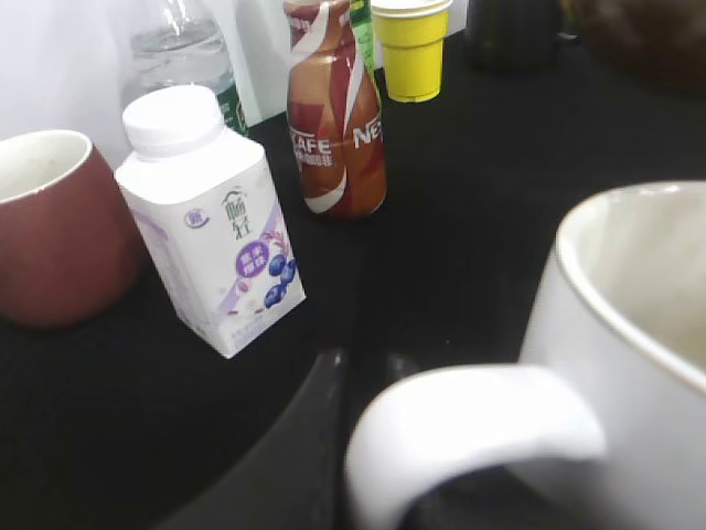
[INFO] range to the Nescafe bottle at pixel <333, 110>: 12 in.
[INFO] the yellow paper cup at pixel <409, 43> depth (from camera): 18 in.
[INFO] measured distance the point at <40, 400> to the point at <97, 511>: 3 in.
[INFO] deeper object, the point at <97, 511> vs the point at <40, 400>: The point at <40, 400>.
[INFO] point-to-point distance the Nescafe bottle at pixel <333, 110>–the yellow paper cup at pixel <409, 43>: 8 in.
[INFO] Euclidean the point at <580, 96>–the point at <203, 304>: 14 in.
